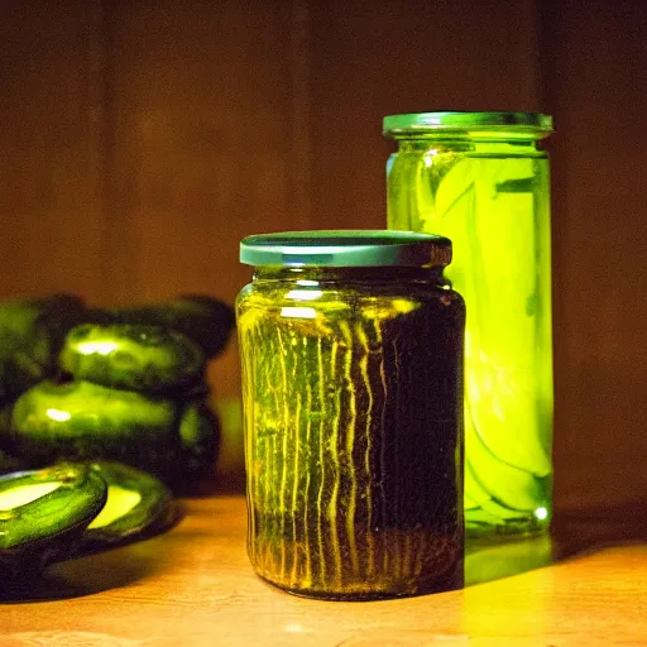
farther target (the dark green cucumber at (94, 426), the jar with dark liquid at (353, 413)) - The dark green cucumber
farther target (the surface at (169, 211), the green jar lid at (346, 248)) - The surface at (169, 211)
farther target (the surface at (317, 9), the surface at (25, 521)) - The surface at (317, 9)
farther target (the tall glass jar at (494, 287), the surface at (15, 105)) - The surface at (15, 105)
